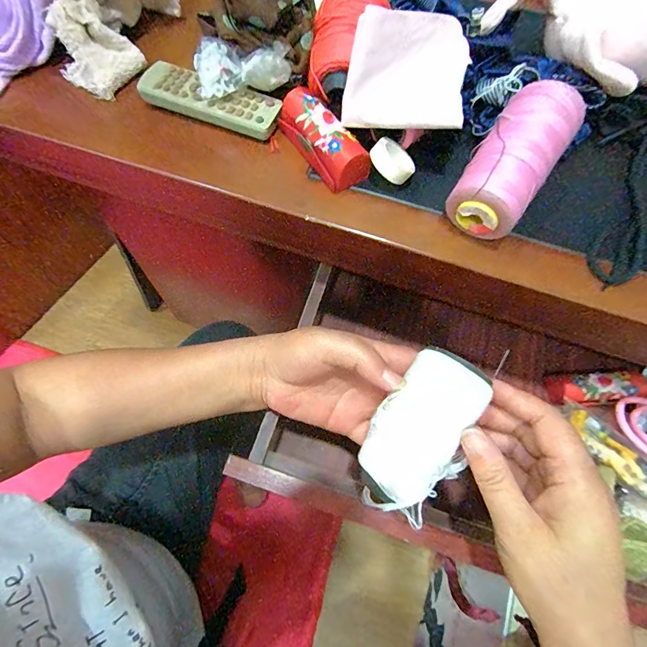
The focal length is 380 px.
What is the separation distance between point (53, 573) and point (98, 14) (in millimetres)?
434

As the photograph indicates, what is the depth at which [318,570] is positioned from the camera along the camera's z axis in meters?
0.831

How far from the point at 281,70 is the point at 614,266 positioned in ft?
0.951

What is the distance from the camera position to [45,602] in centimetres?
22.1

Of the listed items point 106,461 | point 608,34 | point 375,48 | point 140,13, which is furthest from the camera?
point 106,461

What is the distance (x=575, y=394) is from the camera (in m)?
0.404

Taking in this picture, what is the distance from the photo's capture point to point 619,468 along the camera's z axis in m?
0.350

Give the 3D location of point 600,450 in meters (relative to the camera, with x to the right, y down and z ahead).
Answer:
(0.253, 0.116, 0.360)

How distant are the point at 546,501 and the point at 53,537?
1.013 ft

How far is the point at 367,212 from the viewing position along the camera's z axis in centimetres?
30.6

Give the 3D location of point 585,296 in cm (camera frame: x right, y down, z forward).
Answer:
(18.5, -1.9, 27.5)

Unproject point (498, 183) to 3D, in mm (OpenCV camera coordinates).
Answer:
(113, -91, 247)

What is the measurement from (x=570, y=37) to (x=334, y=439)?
1.334 feet

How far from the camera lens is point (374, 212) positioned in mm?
305

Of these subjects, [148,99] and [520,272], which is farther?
[148,99]

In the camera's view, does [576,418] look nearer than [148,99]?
No

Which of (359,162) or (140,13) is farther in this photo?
(140,13)

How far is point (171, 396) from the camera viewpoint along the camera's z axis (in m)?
0.299

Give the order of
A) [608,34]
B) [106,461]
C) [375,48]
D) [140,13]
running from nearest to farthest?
1. [375,48]
2. [608,34]
3. [140,13]
4. [106,461]

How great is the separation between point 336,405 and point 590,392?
11.11 inches

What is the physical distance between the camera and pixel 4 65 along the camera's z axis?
1.041 feet

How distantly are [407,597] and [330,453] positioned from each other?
660 mm

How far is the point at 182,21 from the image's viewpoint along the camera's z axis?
14.98 inches
